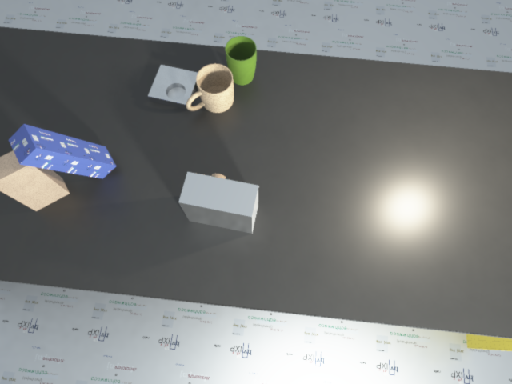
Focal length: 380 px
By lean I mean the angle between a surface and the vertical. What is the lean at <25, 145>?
64 degrees
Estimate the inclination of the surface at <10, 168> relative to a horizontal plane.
1 degree
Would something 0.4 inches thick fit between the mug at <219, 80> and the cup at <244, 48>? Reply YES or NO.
YES
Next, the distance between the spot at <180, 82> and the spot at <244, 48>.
6.6 inches
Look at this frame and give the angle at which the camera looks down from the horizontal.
70 degrees
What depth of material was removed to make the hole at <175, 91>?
0.6 inches
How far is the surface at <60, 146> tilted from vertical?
26 degrees
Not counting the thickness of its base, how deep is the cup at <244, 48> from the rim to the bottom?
3.6 inches
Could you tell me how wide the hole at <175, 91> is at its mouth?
1.8 inches
